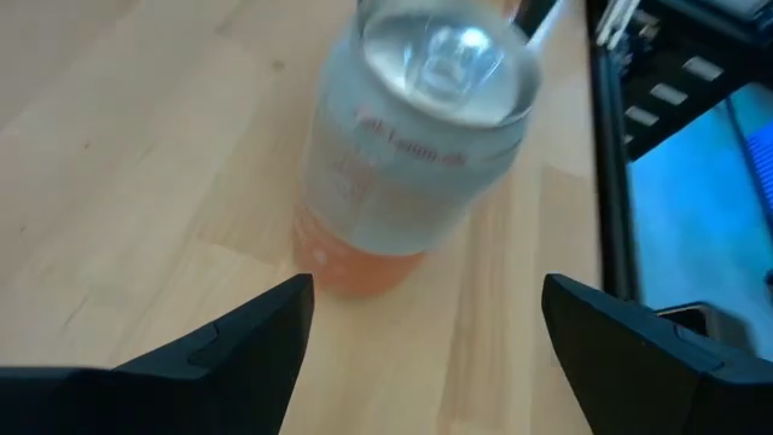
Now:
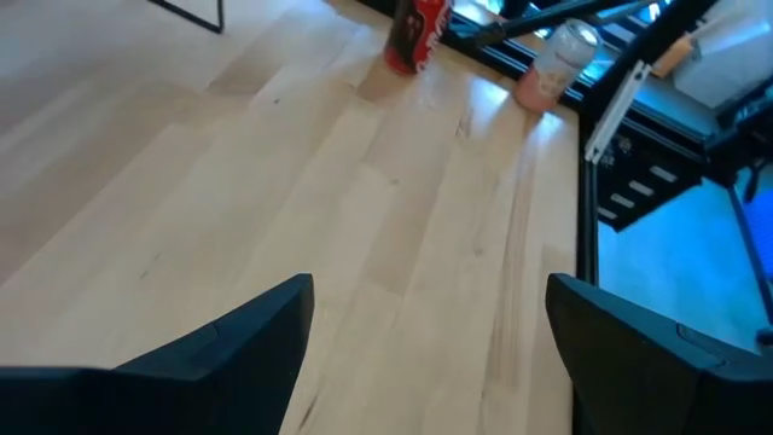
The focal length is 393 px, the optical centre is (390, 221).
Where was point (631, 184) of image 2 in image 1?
[654, 91]
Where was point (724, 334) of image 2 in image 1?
[732, 275]
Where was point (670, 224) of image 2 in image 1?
[673, 161]
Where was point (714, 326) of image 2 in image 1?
[722, 268]
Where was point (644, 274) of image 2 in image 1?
[647, 217]
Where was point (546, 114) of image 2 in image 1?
out of view
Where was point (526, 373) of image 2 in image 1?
[524, 396]
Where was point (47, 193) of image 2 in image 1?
out of view
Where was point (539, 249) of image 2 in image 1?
[537, 173]
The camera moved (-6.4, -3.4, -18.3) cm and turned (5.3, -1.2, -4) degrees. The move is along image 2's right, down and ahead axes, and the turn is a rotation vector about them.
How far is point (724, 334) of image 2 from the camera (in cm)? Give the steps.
Same point in image 1: (732, 275)
Lens distortion: small
Without the rotation = (732, 275) rotated by (-5.3, 1.2, 4) degrees = (748, 339)
Parallax in x = 748 - 724 = 24 px
Pixels from centre = 748 - 390 = 358 px
Depth = (focal length * move right - pixels from centre * move ahead) / parallax = (393 * (-6.4) - 358 * (-18.3)) / 24 = (-2515.2 - (-6551.4)) / 24 = 4036.2 / 24 = 168.2 cm
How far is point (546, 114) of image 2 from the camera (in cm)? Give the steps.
Same point in image 1: out of view, so can't triangulate
Depth ~ 60.7 cm
